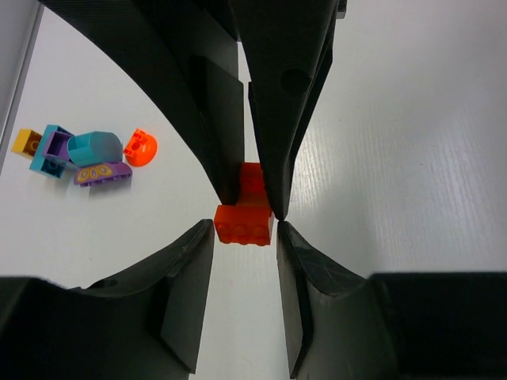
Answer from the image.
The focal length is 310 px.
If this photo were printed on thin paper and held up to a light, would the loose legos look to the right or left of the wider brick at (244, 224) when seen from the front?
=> left
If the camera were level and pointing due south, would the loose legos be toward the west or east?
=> east
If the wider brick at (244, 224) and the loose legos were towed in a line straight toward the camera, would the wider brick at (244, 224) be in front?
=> yes
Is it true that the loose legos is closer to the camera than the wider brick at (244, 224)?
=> no
